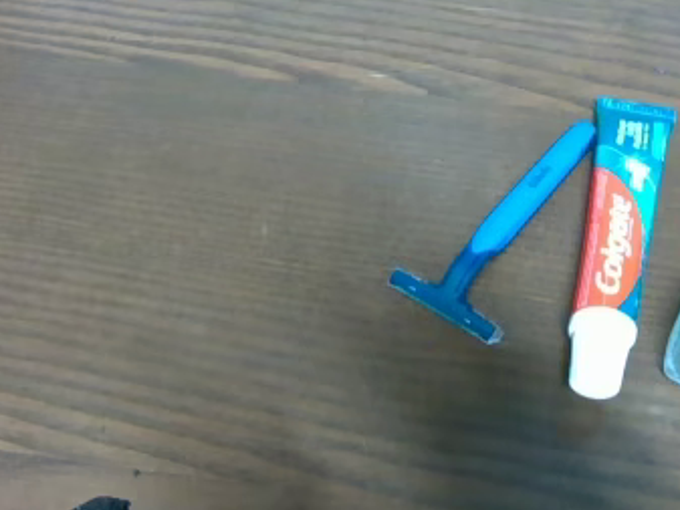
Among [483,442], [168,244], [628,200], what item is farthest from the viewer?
[168,244]

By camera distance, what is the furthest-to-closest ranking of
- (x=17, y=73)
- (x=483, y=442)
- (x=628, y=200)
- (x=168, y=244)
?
1. (x=17, y=73)
2. (x=168, y=244)
3. (x=628, y=200)
4. (x=483, y=442)

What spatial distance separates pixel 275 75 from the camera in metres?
0.311

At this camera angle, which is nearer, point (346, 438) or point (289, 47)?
point (346, 438)

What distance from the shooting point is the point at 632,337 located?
0.197 metres

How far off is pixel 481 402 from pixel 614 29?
8.49 inches

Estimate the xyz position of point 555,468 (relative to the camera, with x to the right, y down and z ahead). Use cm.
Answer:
(6.6, 6.6, 19.1)

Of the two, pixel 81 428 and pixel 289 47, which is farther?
pixel 289 47

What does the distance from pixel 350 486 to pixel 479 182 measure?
5.18 inches

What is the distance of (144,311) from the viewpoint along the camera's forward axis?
23.9cm

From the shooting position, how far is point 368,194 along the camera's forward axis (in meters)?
0.263

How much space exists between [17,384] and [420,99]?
0.630 feet

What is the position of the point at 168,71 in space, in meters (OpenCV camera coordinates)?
(-0.076, -0.083, 0.318)

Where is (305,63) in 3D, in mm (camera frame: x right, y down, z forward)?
(-14, -88, 315)

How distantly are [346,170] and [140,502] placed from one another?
14.5 cm

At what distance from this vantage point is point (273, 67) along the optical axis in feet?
1.031

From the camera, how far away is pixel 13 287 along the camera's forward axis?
25.0 centimetres

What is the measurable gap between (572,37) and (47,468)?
28.6 cm

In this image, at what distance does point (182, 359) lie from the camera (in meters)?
0.226

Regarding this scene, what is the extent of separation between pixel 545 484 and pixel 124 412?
0.134 meters

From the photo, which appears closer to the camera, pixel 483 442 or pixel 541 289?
pixel 483 442

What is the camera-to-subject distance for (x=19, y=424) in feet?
0.714

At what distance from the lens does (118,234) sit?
0.261 meters
